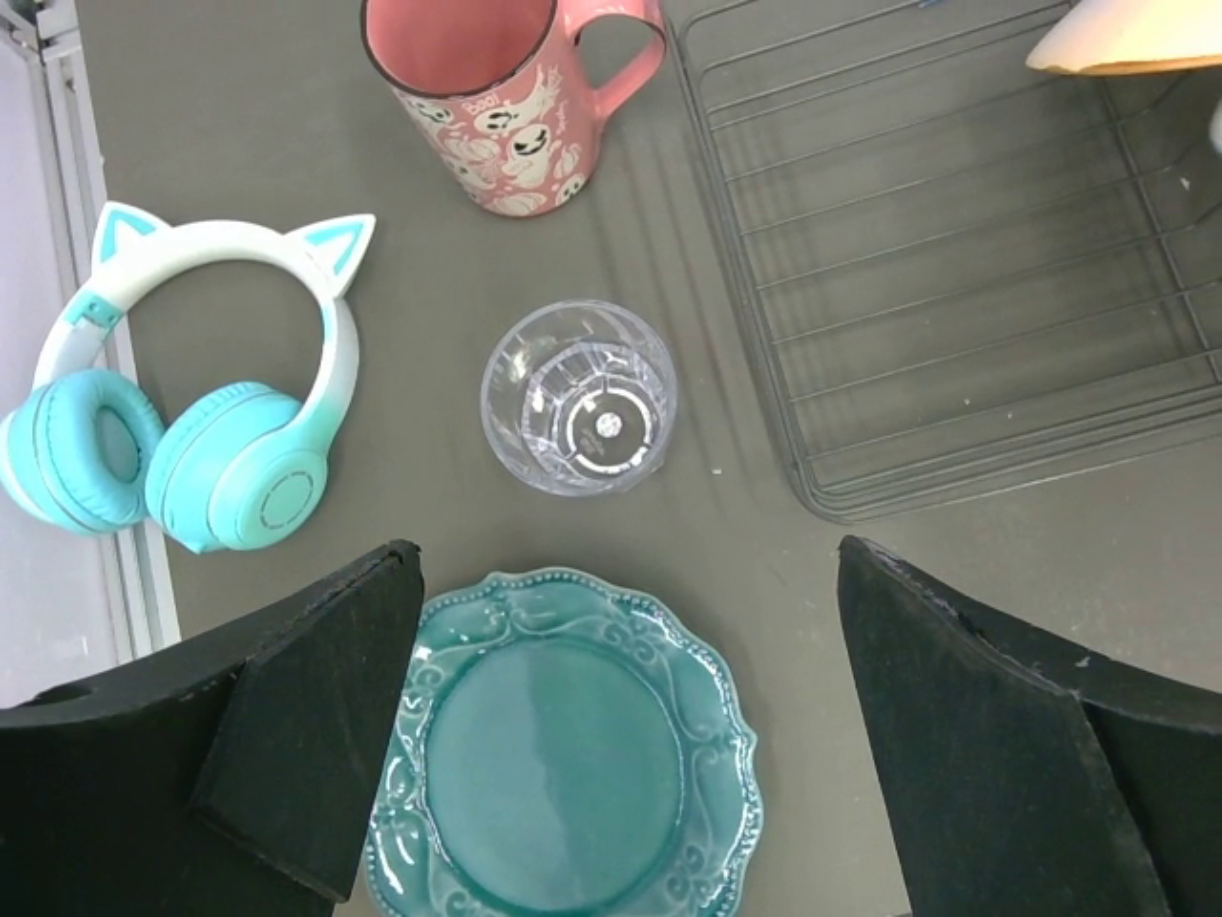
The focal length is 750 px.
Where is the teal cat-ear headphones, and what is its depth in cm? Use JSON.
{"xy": [90, 463], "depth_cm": 36.9}
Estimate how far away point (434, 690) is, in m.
0.381
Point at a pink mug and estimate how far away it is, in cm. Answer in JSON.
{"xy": [537, 153], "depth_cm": 36.1}
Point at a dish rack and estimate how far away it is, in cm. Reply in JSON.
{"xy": [969, 239], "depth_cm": 38.6}
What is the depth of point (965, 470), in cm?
37.1
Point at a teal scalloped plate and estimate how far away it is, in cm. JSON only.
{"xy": [569, 774], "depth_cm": 37.0}
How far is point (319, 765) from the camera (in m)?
0.102
